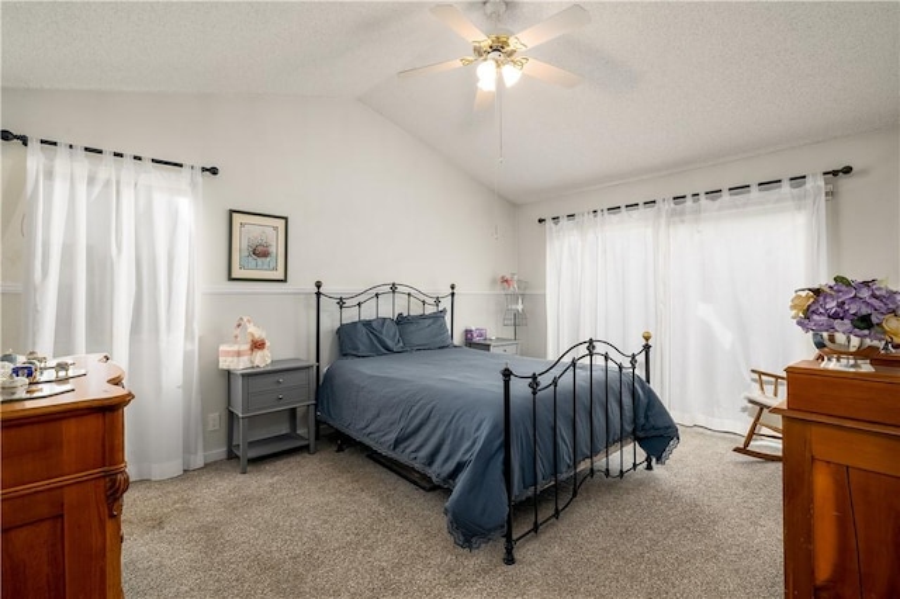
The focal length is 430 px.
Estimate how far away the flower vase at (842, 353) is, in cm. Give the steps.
Edges: (813, 344), (880, 349)
Physical size ~ 21.4 cm
Size in the image = sqrt((880 - 813)**2 + (349 - 344)**2) = 67 px
Depth = focal length * physical size / size in the image = 430 * 21.4 / 67 = 137.3 cm
